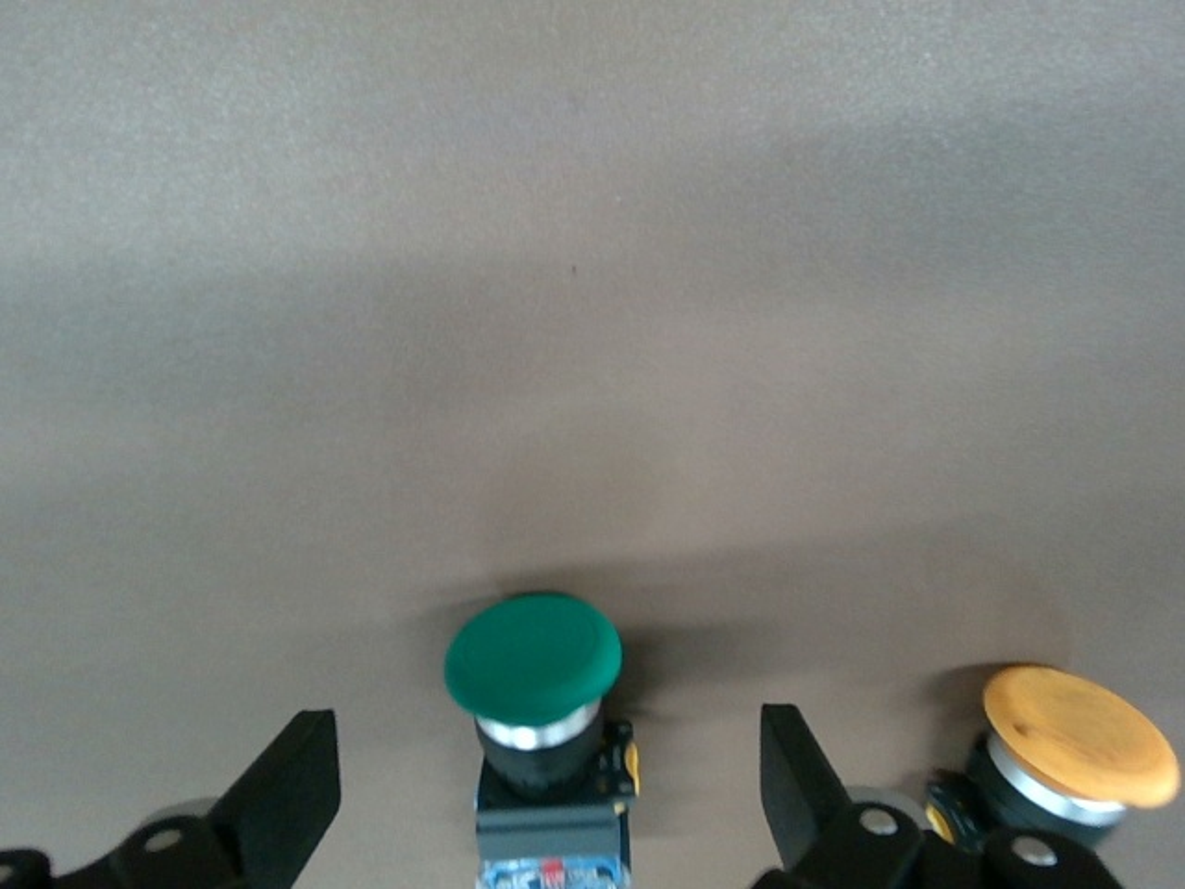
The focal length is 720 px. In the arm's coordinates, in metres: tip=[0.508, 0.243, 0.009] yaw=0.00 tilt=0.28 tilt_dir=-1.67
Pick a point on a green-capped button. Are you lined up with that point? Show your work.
Green-capped button: pixel (534, 669)
Spot straight below the gripper: (553, 723)
Error right in the picture ≈ -0.003 m
Error up in the picture ≈ 0.018 m
Picture right, in the arm's axes = (cos(yaw), sin(yaw)) = (cos(0.00), sin(0.00)) = (1.000, 0.000)
Picture up, in the arm's axes = (-sin(yaw), cos(yaw)) = (0.000, 1.000)
Move = error right × picture right + error up × picture up = -0.003 × (1.000, 0.000) + 0.018 × (0.000, 1.000) = (-0.003, 0.018) m
New position = tip + move = (0.508, 0.243) + (-0.003, 0.018) = (0.505, 0.261) m
Length of the move = √((-0.003)² + 0.018²) = 0.018 m
Lined up (within 0.02 m)? 0.018 < 0.02, so yes
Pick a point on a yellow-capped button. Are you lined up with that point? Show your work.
Yellow-capped button: pixel (1074, 741)
Spot straight below the gripper: (553, 723)
Error right in the picture ≈ 0.117 m
Error up in the picture ≈ -0.002 m
Picture right, in the arm's axes = (cos(yaw), sin(yaw)) = (cos(0.00), sin(0.00)) = (1.000, 0.000)
Picture up, in the arm's axes = (-sin(yaw), cos(yaw)) = (0.000, 1.000)
Move = error right × picture right + error up × picture up = 0.117 × (1.000, 0.000) + (-0.002) × (0.000, 1.000) = (0.117, -0.002) m
New position = tip + move = (0.508, 0.243) + (0.117, -0.002) = (0.625, 0.241) m
Length of the move = √(0.117² + (-0.002)²) = 0.117 m
Lined up (within 0.02 m)? 0.117 ≥ 0.02, so no
